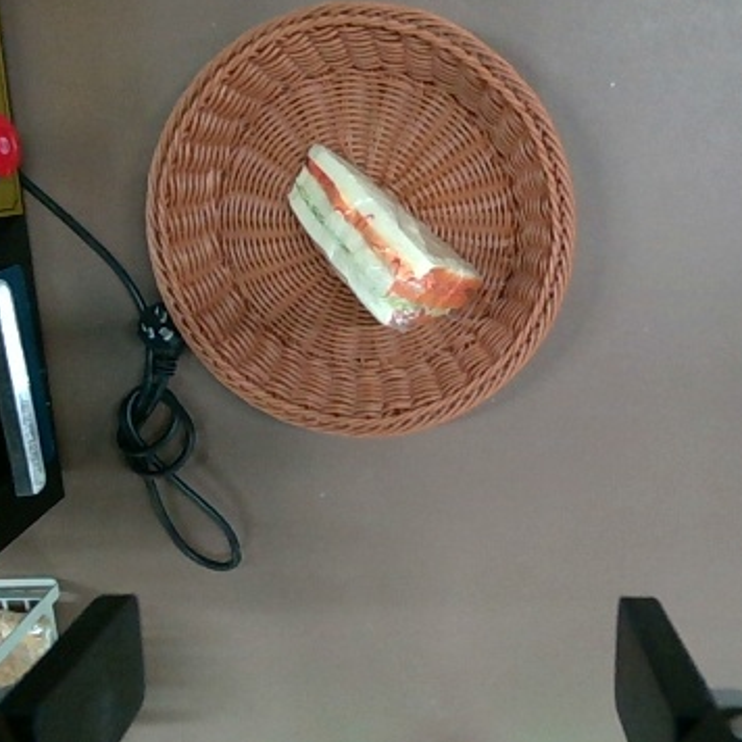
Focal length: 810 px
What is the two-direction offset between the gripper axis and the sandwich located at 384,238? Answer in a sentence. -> The alignment correction needed for the sandwich located at 384,238 in the gripper's own frame is 2.3cm left and 6.4cm up.
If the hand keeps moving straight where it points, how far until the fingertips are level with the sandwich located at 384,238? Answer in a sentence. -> The forward offset of the sandwich located at 384,238 from the gripper's fingertips along the tool axis is 35.2cm.
